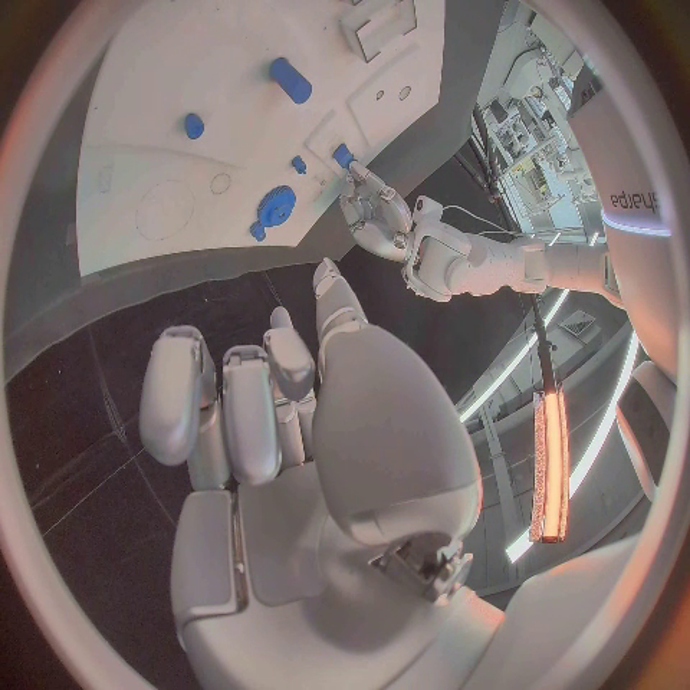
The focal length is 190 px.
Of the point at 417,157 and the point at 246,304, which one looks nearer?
the point at 417,157

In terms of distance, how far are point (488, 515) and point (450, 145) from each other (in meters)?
3.296

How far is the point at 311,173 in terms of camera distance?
0.810 ft

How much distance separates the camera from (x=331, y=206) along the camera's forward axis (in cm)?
37.7

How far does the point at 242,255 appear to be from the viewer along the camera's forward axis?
11.96 inches

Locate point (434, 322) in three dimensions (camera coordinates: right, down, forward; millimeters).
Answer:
(586, -105, 1088)

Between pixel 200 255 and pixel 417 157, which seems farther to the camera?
pixel 417 157

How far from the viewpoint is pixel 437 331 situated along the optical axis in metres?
1.096

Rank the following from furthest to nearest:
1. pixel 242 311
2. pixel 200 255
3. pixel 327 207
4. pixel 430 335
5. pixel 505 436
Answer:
1. pixel 505 436
2. pixel 430 335
3. pixel 242 311
4. pixel 327 207
5. pixel 200 255

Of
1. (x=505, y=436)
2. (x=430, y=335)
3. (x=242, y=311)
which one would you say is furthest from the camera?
(x=505, y=436)

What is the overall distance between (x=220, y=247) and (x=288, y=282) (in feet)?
2.601

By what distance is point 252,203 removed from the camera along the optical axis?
0.220 meters

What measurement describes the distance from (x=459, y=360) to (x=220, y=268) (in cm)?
131.6

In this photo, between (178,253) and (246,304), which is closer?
(178,253)

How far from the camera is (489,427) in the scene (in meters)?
2.065

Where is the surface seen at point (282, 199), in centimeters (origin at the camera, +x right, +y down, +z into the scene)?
(-7.8, -16.3, 23.6)

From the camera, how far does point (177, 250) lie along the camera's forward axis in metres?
0.180

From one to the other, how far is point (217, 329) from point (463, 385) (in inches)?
56.85

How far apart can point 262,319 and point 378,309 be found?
617 mm

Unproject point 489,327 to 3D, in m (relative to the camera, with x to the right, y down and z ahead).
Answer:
(1.046, -0.096, 1.099)

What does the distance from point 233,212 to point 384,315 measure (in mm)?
942

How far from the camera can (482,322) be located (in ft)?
3.589

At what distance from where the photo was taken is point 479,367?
113.7cm
